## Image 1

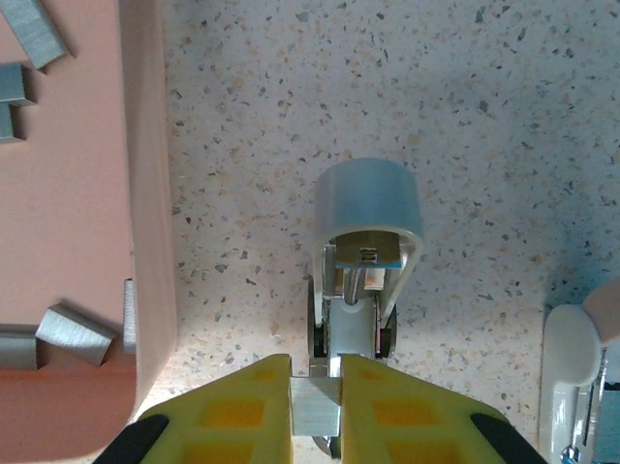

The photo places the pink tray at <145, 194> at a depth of 0.106 m.
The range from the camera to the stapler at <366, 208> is 0.069 m.
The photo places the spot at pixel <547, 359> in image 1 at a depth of 0.134 m.
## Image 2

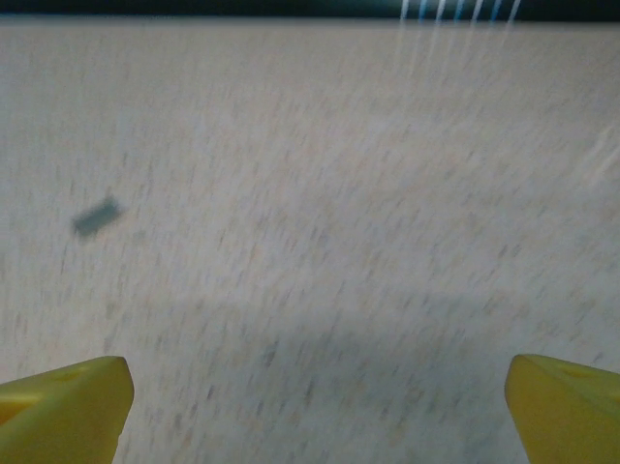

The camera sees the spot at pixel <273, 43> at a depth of 0.353 m.
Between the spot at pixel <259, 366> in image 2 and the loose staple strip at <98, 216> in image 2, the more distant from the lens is the loose staple strip at <98, 216> in image 2.
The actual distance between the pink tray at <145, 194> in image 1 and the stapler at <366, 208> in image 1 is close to 0.068 m.
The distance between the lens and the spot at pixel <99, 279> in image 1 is 0.139 m.
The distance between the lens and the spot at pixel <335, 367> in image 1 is 0.117 m.
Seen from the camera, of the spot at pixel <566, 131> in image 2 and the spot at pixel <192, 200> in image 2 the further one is the spot at pixel <566, 131> in image 2.
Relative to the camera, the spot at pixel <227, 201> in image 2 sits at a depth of 0.224 m.
